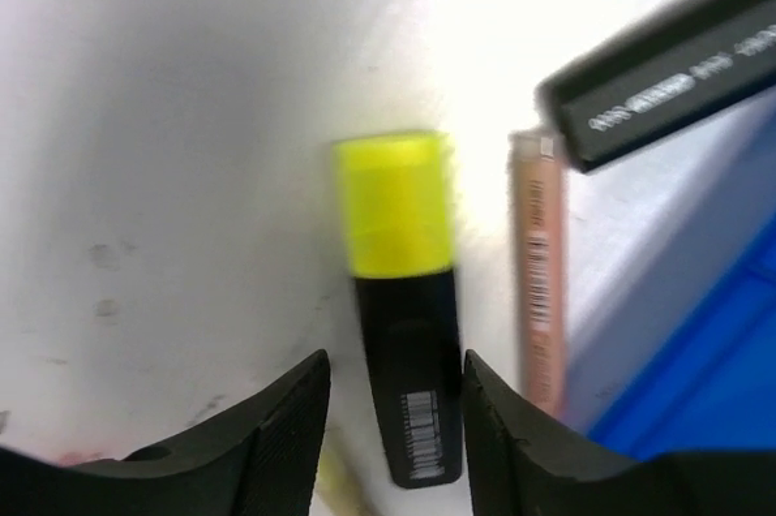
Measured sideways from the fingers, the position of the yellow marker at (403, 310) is 0.004 meters right.
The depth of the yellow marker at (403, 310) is 0.128 meters.
